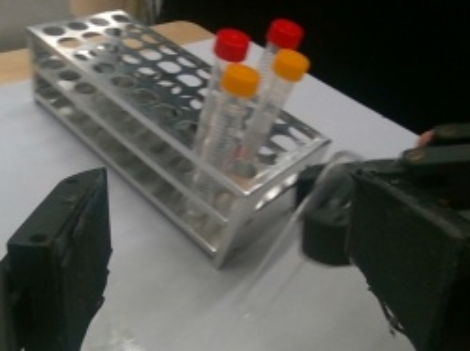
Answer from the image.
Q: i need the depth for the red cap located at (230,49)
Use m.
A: It's 0.236 meters away.
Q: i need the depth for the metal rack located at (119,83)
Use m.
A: It's 0.300 meters away.
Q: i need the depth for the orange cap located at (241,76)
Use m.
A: It's 0.222 meters away.
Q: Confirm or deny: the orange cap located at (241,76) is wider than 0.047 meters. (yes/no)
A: No
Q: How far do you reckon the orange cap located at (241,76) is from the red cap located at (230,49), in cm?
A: It comes to 2.5 centimeters.
